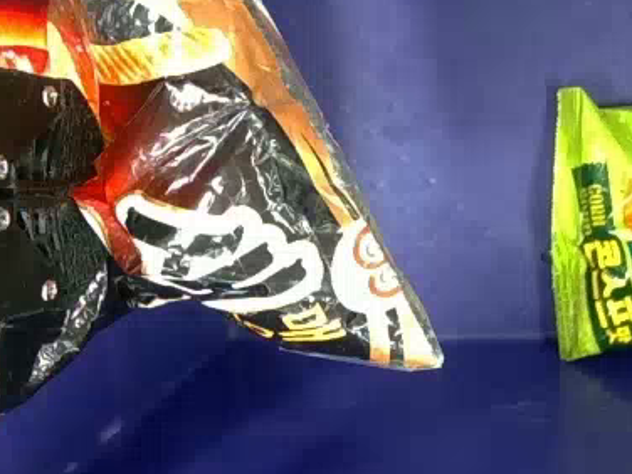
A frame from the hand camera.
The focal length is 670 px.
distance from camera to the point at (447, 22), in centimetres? approximately 25.5 cm
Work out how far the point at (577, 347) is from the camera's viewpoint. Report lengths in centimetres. approximately 25.3 cm
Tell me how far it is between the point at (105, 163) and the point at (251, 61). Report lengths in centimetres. approximately 4.0 cm
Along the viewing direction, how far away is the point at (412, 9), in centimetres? approximately 25.8 cm
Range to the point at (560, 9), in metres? approximately 0.240 m
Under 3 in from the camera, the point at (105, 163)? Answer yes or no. no
